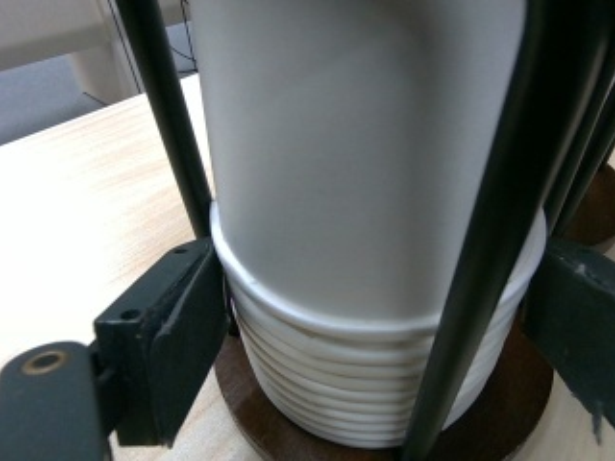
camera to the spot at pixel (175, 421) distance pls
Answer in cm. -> 7.0 cm.
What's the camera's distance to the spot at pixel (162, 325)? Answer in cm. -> 6.7 cm.
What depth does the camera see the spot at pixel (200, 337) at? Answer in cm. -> 8.0 cm.
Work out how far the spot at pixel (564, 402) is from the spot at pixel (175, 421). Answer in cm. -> 11.2 cm.
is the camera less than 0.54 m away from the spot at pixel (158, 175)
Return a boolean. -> True
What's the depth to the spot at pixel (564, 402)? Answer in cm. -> 11.9 cm.
